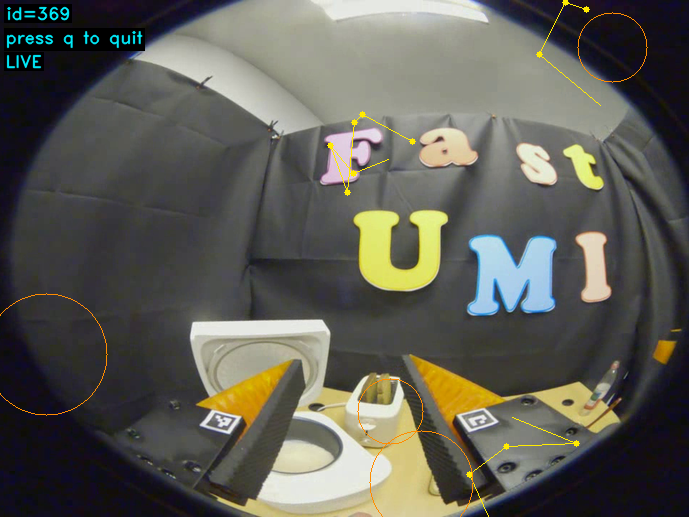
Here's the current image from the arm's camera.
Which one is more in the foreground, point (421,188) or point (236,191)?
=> Comparing point (421,188) with point (236,191), the nearer to the camera is point (421,188).
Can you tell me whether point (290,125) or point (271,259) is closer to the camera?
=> In the depth comparison of point (290,125) and point (271,259), the closer one is point (271,259).
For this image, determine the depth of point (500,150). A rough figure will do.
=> Looking through the camera, point (500,150) is about 28 in away.
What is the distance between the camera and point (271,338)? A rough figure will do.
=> Looking through the camera, point (271,338) is about 15 in away.
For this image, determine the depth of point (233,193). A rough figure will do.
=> The camera sees point (233,193) at a depth of 38 in.
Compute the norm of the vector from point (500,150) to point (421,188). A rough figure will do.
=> Point (500,150) and point (421,188) are 17 in apart.
